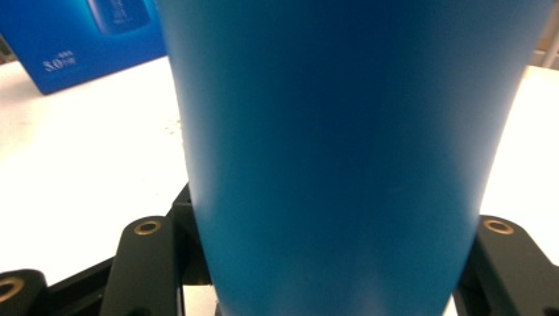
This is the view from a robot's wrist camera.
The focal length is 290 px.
Hey, which is nearer the camera, the box located at 85,40 or the spot at 472,99? Answer in a sentence.
Comparing the box located at 85,40 with the spot at 472,99, the nearer to the camera is the spot at 472,99.
The spot at 344,67 is less than 0.07 m from camera, true? Answer yes or no.
yes
What's the distance from my viewpoint to the blue bottle located at 343,152? Answer in a sentence.
The camera sees the blue bottle located at 343,152 at a depth of 0.043 m.
